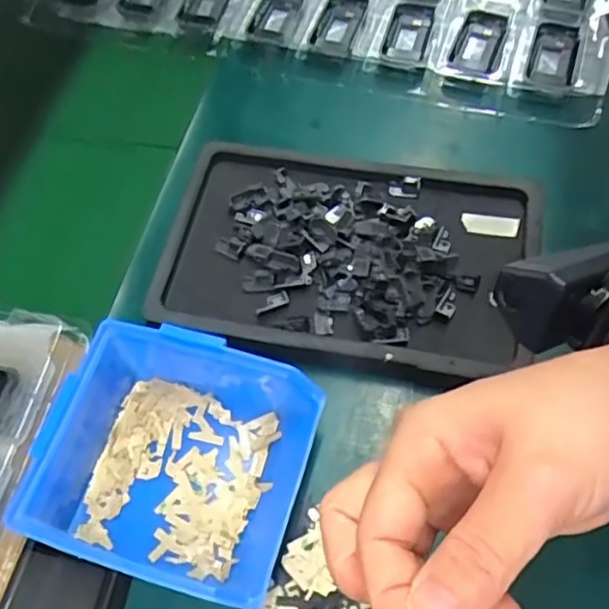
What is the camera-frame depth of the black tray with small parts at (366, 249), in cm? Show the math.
Edge pixels: (144, 303), (532, 359)
Physical span across the view ≈ 26.2 cm
Span in the image = √((532 − 144)² + (359 − 303)²) = 392 px
Focal length ≈ 640 px
Distance = focal length × physical span / span in the image = 640 × 26.2 / 392 = 42.8 cm
